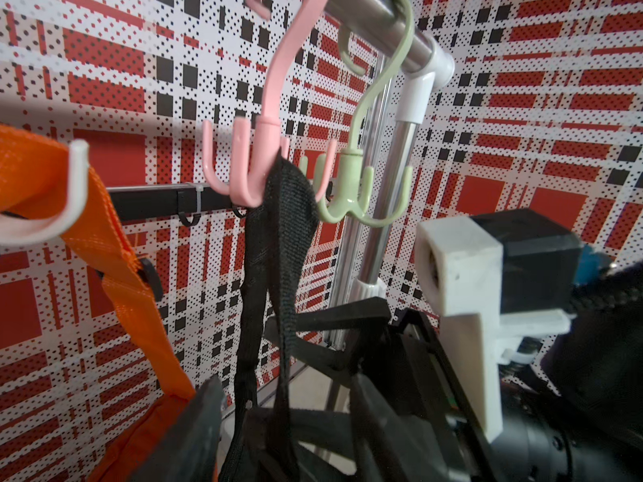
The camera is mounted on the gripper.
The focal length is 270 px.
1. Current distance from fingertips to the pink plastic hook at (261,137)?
Looks like 3.8 in.
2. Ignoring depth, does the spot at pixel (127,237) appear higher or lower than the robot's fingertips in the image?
In the image, the spot at pixel (127,237) appears higher than the robot's fingertips.
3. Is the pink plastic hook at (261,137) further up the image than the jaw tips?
Yes.
